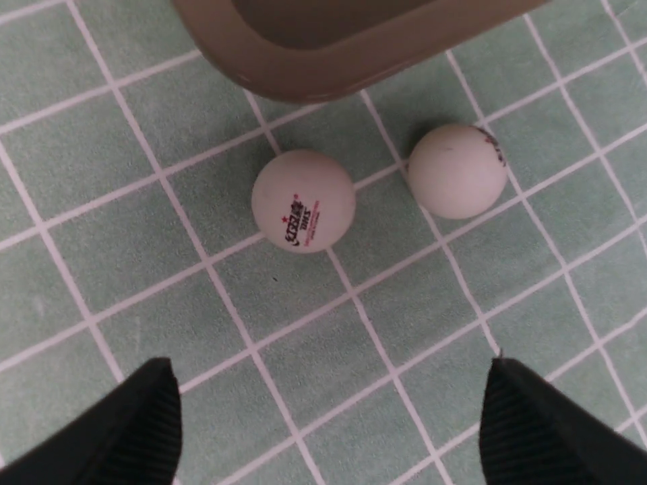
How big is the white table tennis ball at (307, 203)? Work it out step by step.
Actual size ≈ 3.9 cm
Opposite edges: (256, 178), (350, 225)
Apparent size = sqrt((350 - 256)^2 + (225 - 178)^2) = 105 px
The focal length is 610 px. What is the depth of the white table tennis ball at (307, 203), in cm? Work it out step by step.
Distance = focal length * actual size / apparent size = 610 * 3.9 / 105 = 22.7 cm
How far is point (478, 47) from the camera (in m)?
0.29
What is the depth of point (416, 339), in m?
0.26
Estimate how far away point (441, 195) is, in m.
0.24
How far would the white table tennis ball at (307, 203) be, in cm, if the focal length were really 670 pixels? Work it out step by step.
Distance = focal length * actual size / apparent size = 670 * 3.9 / 105 = 24.9 cm
